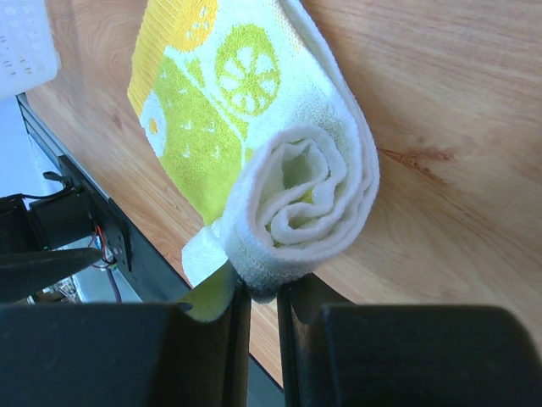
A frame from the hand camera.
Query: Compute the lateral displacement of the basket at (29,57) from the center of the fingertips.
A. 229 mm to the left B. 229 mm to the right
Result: A
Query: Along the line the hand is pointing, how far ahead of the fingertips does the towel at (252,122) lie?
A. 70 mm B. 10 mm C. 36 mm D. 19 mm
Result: C
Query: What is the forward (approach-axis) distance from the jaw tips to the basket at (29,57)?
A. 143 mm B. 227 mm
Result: B
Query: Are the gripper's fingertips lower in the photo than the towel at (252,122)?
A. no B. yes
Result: B
